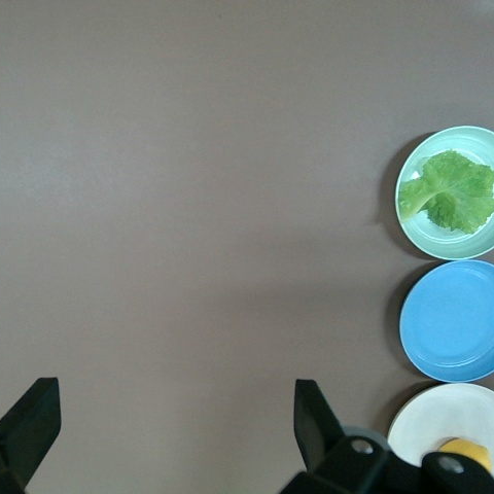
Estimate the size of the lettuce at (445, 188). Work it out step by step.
Real size ≈ 13.5 cm
Edges: (406, 181), (493, 198)
Apparent size = √((493 - 406)² + (198 - 181)²) = 89 px
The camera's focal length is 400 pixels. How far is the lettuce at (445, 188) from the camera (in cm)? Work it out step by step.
Depth = focal length × real size / apparent size = 400 × 13.5 / 89 = 60.7 cm
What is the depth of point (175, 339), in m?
0.633
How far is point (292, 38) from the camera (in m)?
0.581
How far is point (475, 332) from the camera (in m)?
0.636
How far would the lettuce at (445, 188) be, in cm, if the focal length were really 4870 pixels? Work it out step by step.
Depth = focal length × real size / apparent size = 4870 × 13.5 / 89 = 738.7 cm
